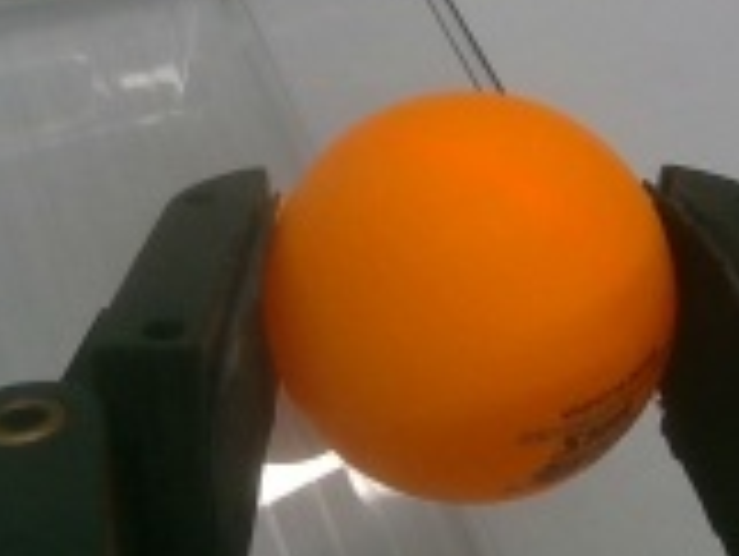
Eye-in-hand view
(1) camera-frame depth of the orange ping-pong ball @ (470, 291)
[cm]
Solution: Its depth is about 8 cm.
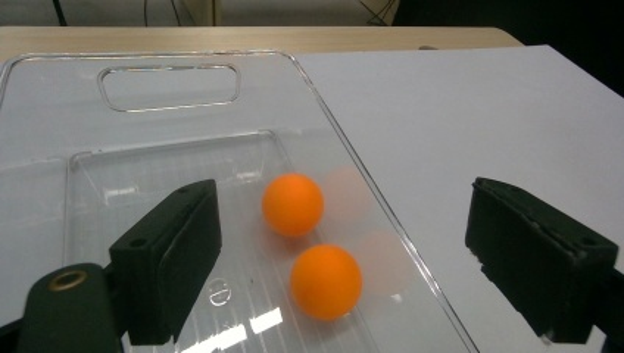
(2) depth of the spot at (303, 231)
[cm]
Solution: Its depth is about 20 cm.
